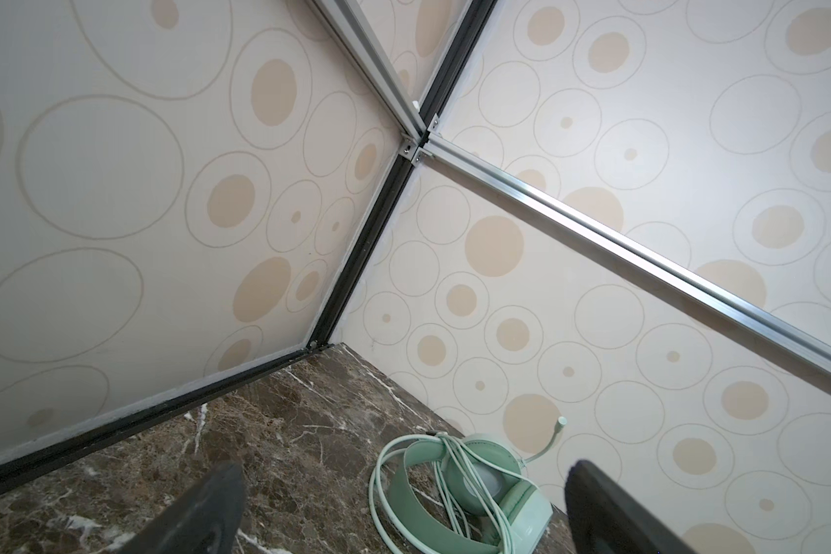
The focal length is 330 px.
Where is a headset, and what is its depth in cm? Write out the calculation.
Location: (464, 463)
Edges: (373, 519), (546, 499)
Size in pixels = √((546 − 373)² + (519 − 499)²) = 174 px
Physical size ≈ 20.6 cm
Distance = focal length × physical size ÷ size in pixels = 330 × 20.6 ÷ 174 = 39.1 cm
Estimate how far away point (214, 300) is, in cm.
40.8
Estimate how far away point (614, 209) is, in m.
0.544
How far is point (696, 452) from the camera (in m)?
0.541
